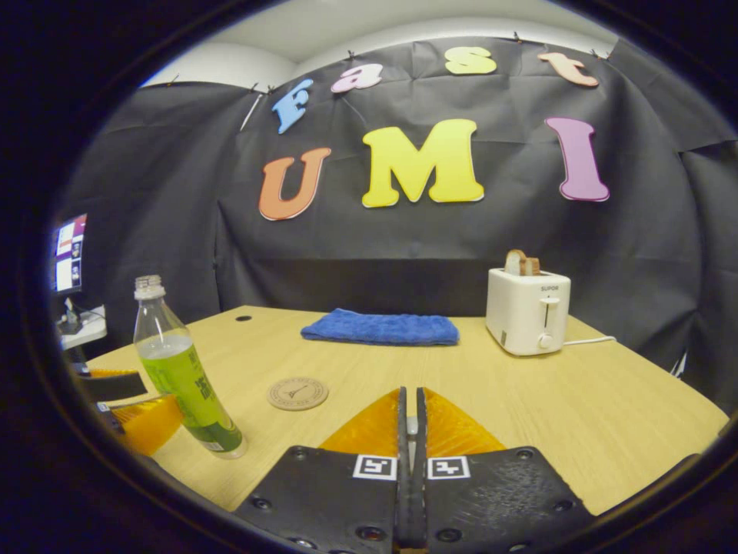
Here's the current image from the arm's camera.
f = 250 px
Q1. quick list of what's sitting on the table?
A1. There's a bottle, a coaster, a folded blue cloth and a white toaster with bread in it.

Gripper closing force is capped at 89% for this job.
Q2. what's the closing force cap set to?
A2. The gripper closing force is capped at 89%.

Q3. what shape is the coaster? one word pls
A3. Round

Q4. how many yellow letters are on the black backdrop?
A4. There are two yellow letters on the backdrop.

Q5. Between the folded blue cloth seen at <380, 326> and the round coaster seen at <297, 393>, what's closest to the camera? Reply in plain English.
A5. The round coaster sits closer.

